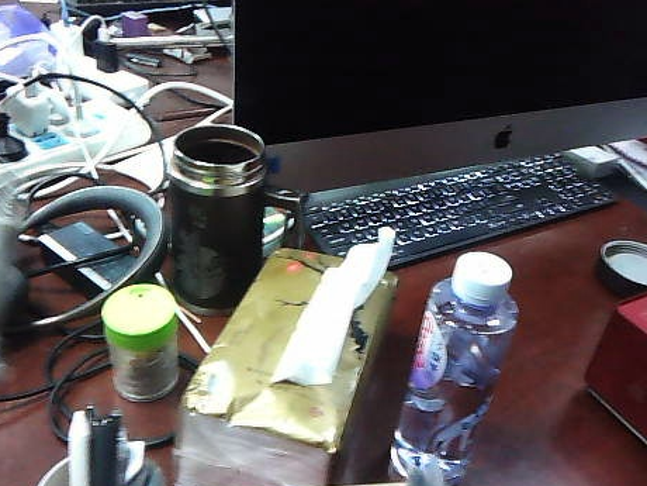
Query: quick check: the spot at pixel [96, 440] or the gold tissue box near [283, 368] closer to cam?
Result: the spot at pixel [96, 440]
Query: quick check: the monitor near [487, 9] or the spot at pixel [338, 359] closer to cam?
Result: the spot at pixel [338, 359]
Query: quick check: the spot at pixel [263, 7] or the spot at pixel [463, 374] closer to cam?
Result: the spot at pixel [463, 374]
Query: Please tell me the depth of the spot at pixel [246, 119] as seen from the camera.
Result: 22in
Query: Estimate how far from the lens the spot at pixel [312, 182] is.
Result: 25in
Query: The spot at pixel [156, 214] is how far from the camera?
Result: 24in
